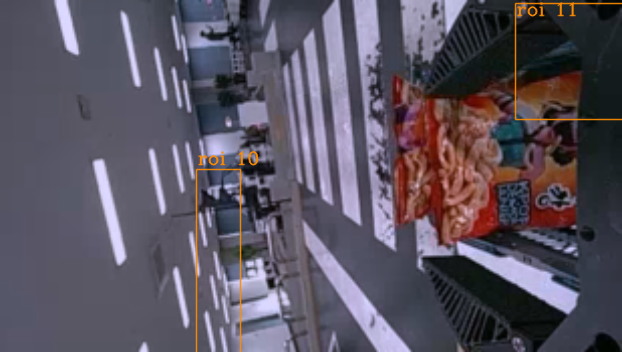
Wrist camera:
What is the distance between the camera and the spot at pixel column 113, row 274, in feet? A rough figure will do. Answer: Approximately 12 feet
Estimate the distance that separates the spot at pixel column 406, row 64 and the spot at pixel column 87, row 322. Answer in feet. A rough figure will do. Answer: Approximately 12 feet
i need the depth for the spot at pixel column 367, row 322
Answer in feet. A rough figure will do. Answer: Approximately 12 feet
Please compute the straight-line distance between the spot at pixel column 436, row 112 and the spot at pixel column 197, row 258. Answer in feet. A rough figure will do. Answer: Approximately 31 feet
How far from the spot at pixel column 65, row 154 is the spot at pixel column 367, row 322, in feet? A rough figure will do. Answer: Approximately 12 feet
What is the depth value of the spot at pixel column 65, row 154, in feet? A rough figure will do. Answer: Approximately 10 feet
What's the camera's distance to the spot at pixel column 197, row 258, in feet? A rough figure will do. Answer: Approximately 29 feet
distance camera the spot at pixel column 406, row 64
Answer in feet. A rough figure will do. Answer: Approximately 7 feet
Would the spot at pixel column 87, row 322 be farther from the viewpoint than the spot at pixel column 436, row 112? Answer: Yes
